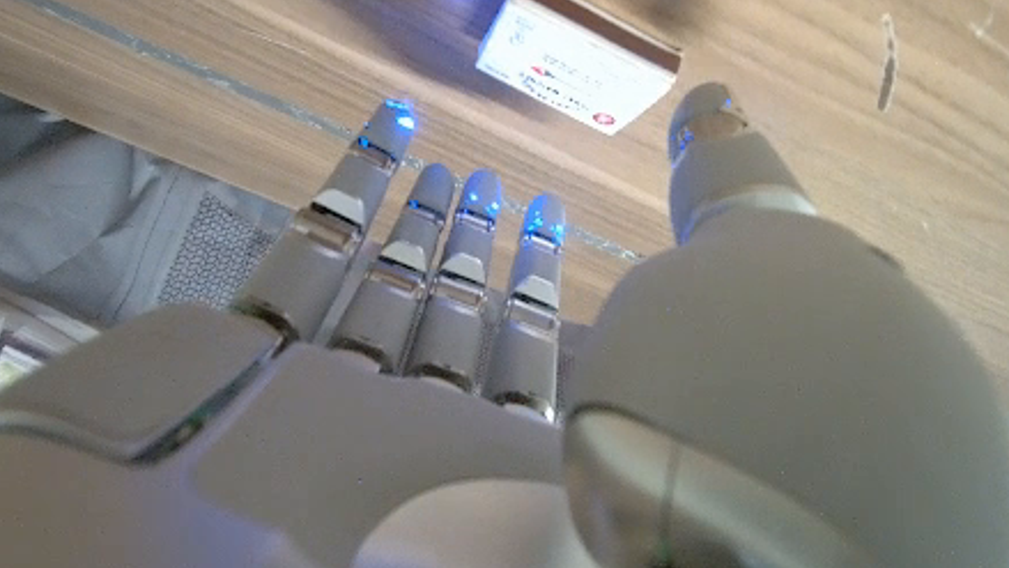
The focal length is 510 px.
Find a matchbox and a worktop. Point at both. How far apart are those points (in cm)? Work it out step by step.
Matchbox: pixel (578, 51), depth: about 14.9 cm
Worktop: pixel (934, 173), depth: about 17.1 cm
Gap across the image: about 12.7 cm
Depth gap = 17.1 - 14.9 = 2.2 cm
Total distance = sqrt(gap across the image^2 + depth gap^2) = sqrt(12.7^2 + 2.2^2) = 12.9 cm
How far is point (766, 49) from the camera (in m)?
0.145
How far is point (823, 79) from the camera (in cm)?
14.8
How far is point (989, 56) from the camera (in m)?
0.125
